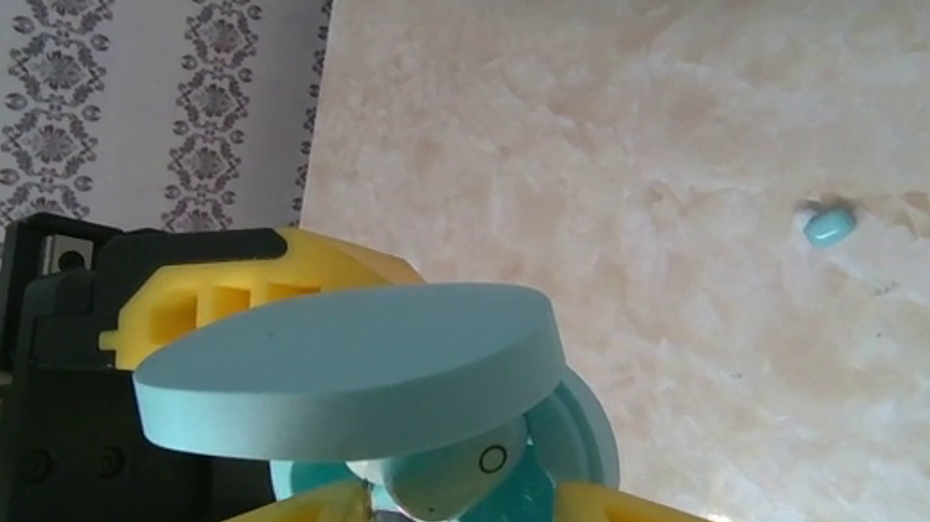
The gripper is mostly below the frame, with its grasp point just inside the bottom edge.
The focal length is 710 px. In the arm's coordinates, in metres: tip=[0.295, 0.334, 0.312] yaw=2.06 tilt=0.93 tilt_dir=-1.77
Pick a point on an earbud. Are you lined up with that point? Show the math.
Earbud: at (451, 470)
Going straight down, the gripper lands at: (464, 514)
Error right in the image ≈ 0.001 m
Error up in the image ≈ 0.005 m
Image right, in the arm's axes = (cos(yaw), sin(yaw)) = (cos(2.06), sin(2.06)) = (-0.470, 0.883)
Image up, in the arm's axes = (-sin(yaw), cos(yaw)) = (-0.883, -0.470)
Move = error right × image right + error up × image up = 0.001 × (-0.470, 0.883) + 0.005 × (-0.883, -0.470) = (-0.005, -0.001) m
Goal = tip + move = (0.295, 0.334) + (-0.005, -0.001) = (0.290, 0.333) m
Length of the move = √((-0.005)² + (-0.001)²) = 0.005 m
Lined up (within 0.02 m)? 0.005 < 0.02, so yes
